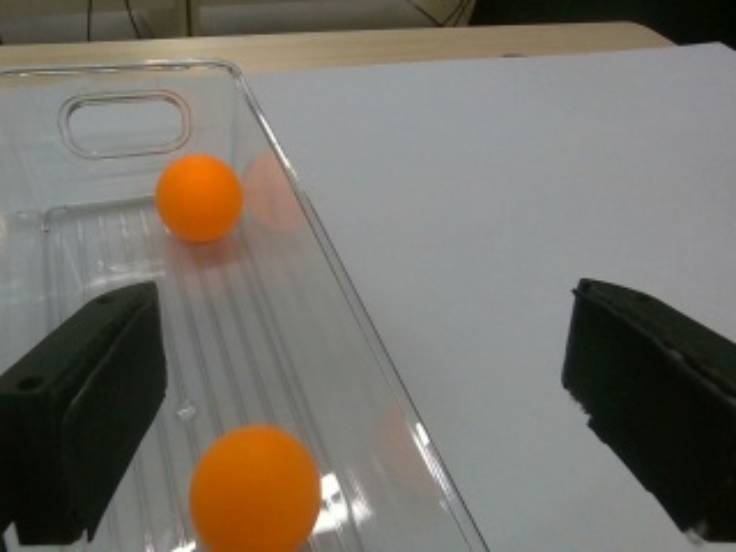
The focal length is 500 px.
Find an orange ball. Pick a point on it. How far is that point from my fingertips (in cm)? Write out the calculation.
Where the fingertips would meet: at (357, 309), depth: about 11.4 cm
Orange ball: at (256, 488), depth: about 14.8 cm
Ahead = object depth - fingertip depth = 14.8 - 11.4 = 3.4 cm
Right of the fingertips: about -2.7 cm
Down from the fingertips: about 5.6 cm
Total distance = sqrt(ahead^2 + right^2 + down^2) = sqrt(3.4^2 + (-2.7)^2 + 5.6^2) = 7.1 cm
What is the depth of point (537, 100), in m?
0.393
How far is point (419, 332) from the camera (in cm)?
23.3
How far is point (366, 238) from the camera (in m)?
0.267
